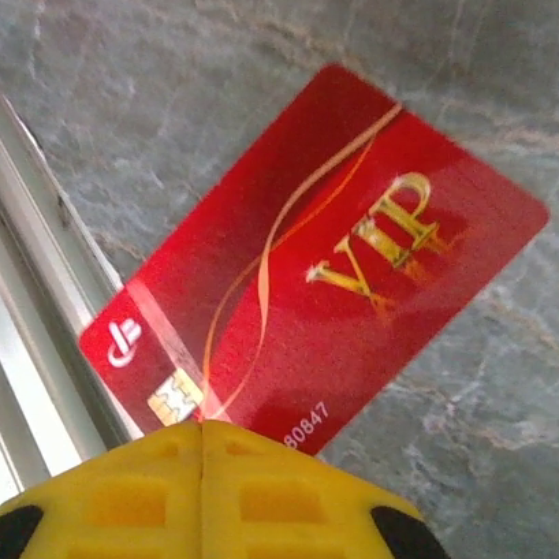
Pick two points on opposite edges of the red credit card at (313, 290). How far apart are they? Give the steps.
True span ≈ 5.3 cm
Opposite edges: (209, 193), (399, 370)
Apparent span = √((399 - 209)² + (370 - 193)²) = 260 px
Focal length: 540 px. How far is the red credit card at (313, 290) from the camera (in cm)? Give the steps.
Distance from the camera = focal length × true span / apparent span = 540 × 5.3 / 260 = 11.0 cm
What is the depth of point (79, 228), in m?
0.132
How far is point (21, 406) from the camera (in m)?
0.129
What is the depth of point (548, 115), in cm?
9.6
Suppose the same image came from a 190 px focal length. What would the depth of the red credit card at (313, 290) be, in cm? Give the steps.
Distance from the camera = focal length × true span / apparent span = 190 × 5.3 / 260 = 3.9 cm
